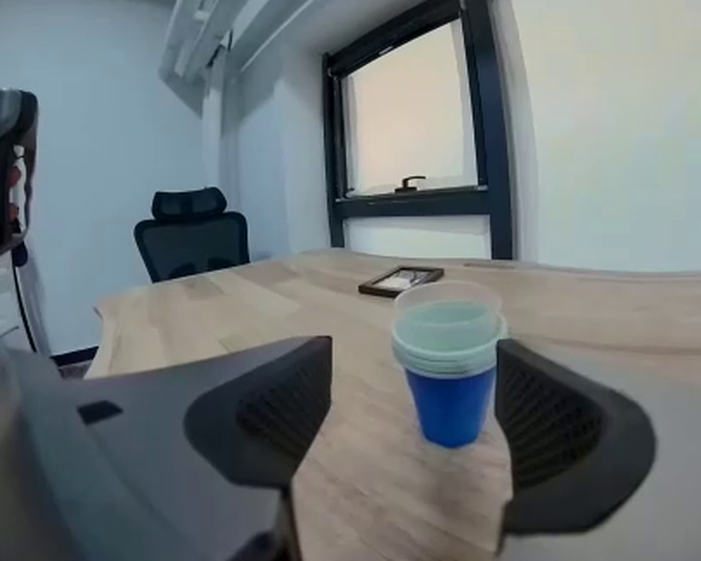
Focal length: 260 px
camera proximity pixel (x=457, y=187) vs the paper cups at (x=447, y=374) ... the paper cups at (x=447, y=374)
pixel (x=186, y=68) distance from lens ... 1415mm
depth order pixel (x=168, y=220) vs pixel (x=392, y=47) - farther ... pixel (x=168, y=220)
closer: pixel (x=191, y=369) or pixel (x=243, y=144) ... pixel (x=191, y=369)
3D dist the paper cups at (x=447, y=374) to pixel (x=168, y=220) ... 1361mm
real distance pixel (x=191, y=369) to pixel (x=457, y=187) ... 983mm
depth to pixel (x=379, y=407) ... 225mm
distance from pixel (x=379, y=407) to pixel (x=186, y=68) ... 2365mm
